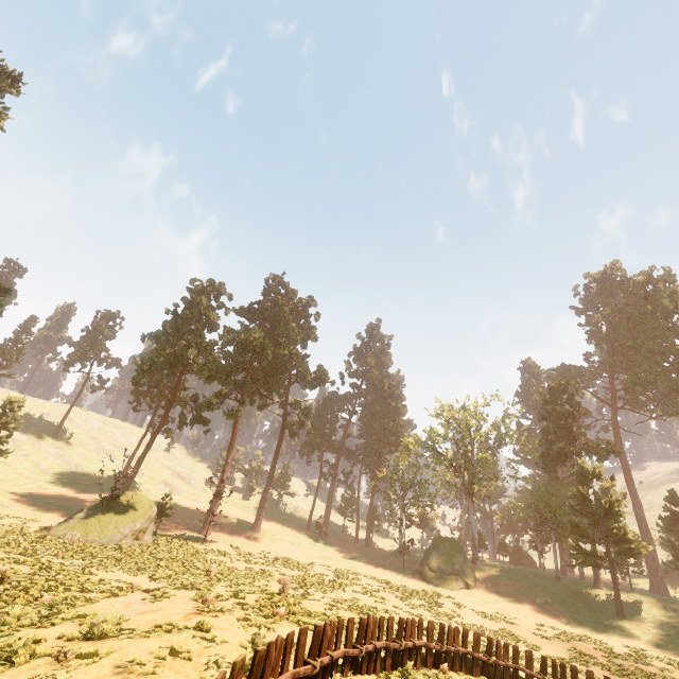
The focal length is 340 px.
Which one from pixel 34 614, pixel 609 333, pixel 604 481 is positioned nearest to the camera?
pixel 34 614

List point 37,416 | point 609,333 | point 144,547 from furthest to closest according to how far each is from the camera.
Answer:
point 37,416, point 609,333, point 144,547

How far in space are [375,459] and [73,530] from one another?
4861 centimetres

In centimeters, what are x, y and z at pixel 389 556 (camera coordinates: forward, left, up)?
(5044, -749, -3223)

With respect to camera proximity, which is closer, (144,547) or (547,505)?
(144,547)

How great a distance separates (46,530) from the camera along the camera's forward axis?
80.5 ft

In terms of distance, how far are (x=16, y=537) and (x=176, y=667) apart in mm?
24732

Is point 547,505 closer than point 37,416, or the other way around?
point 547,505

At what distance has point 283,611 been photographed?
11.4 m

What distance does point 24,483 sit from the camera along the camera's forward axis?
40500 mm

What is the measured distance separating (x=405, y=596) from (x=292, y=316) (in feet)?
131

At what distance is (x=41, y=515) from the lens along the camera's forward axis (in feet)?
97.3

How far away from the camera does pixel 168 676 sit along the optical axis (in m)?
6.09

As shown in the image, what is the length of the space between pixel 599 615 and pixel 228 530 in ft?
131

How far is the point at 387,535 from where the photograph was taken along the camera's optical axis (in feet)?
249

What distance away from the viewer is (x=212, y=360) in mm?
40219

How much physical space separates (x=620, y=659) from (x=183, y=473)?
220ft

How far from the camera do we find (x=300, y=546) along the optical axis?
45219 millimetres

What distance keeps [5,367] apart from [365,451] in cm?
6731

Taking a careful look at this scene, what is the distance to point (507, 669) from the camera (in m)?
12.8

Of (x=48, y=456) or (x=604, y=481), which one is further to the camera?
(x=48, y=456)

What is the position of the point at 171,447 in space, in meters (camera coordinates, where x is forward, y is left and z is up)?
(78.88, 39.07, -25.02)

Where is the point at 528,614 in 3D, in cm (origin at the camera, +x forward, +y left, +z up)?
(3106, -1733, -2519)
